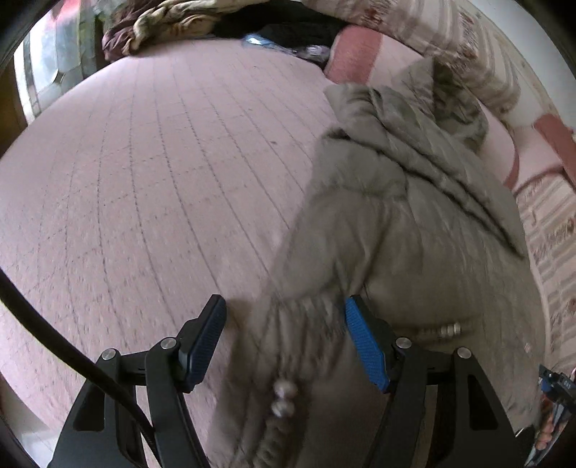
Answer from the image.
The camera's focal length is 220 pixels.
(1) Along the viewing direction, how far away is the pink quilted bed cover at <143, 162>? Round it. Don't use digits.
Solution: fifteen centimetres
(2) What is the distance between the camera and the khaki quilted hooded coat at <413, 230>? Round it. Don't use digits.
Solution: sixteen centimetres
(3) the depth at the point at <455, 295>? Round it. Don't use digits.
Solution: thirteen centimetres
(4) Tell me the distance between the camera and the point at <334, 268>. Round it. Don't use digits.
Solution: twelve centimetres
